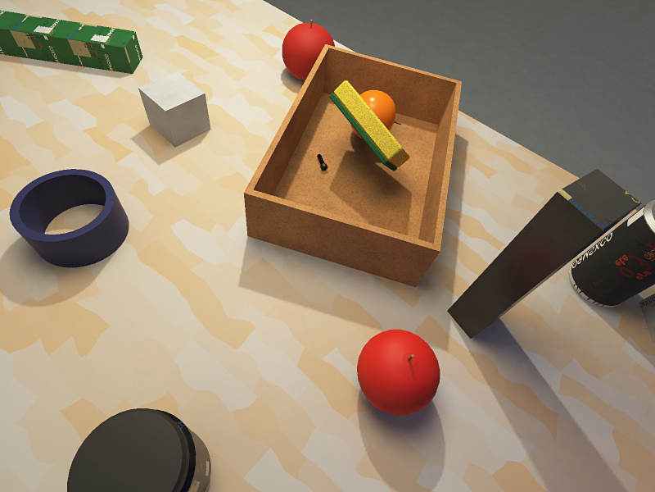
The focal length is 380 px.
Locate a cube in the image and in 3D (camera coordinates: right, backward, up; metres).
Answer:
[175, 108], at (-0.184, -0.466, 0.166)

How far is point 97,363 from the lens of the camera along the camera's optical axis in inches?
13.65

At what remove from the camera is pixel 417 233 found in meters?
0.471

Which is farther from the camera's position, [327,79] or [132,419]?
[327,79]

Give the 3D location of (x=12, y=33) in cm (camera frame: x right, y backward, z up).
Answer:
(-43.9, -53.5, 29.6)

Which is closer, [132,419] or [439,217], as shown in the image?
[132,419]

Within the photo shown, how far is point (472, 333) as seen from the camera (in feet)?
1.302

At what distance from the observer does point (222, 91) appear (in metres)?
0.579

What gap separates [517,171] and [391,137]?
24.6 centimetres

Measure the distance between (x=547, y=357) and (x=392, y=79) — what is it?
1.349 feet

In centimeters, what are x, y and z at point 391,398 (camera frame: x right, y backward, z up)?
(5.2, -31.0, -12.3)

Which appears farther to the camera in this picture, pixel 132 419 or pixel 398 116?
pixel 398 116

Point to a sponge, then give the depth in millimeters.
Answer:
(369, 126), 433 millimeters

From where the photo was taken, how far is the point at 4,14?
1.803 feet

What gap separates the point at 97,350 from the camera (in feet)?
1.157

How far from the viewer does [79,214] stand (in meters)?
0.430

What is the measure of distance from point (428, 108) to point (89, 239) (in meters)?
0.477

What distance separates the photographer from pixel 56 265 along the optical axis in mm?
393

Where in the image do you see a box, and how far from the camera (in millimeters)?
(543, 248), 285 millimeters

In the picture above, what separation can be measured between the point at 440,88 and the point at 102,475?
1.846 ft
